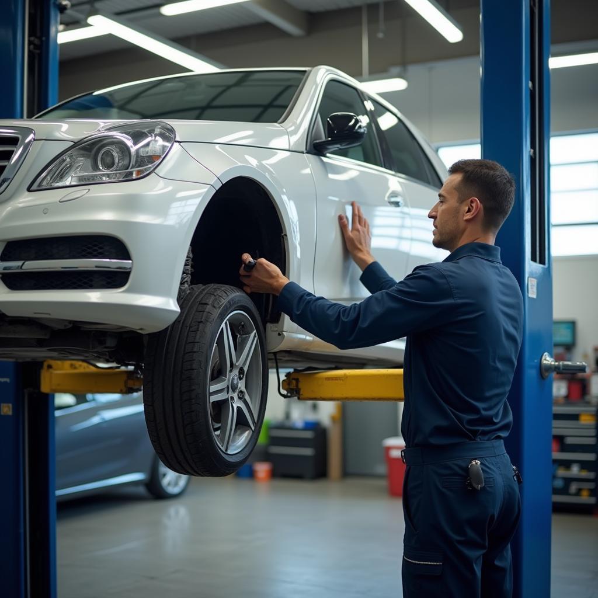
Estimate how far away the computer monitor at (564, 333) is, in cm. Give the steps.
Endpoints: (566, 320), (566, 349)
True span ≈ 31.9 cm
Apparent span = 349 − 320 = 29 px
Focal length ≈ 810 px
Distance = focal length × true span ÷ apparent span = 810 × 31.9 ÷ 29 = 891.0 cm
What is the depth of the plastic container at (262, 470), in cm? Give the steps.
Endpoints: (262, 461), (262, 482)
True span ≈ 24.6 cm
Apparent span = 482 − 461 = 21 px
Distance = focal length × true span ÷ apparent span = 810 × 24.6 ÷ 21 = 948.9 cm
